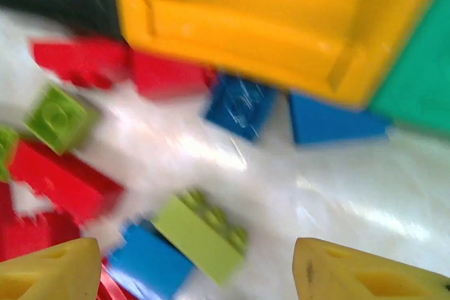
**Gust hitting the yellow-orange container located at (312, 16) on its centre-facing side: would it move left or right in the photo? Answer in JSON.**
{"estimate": "right"}

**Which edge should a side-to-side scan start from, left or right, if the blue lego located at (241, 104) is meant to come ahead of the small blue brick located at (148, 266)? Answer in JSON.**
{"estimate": "right"}

